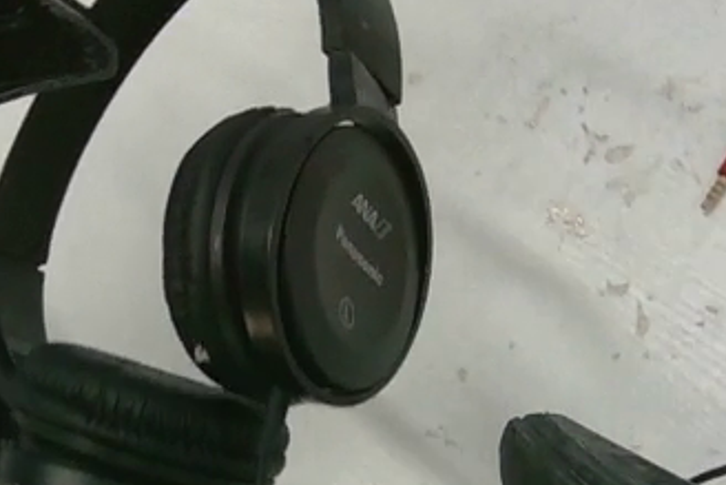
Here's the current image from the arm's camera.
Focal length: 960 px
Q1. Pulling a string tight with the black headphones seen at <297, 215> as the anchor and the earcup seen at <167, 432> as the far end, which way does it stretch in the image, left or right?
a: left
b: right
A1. a: left

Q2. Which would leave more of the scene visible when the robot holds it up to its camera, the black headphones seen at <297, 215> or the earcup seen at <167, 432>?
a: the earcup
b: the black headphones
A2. a: the earcup

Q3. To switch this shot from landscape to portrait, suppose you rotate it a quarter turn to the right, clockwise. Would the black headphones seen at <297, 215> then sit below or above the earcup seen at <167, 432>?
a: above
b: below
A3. b: below

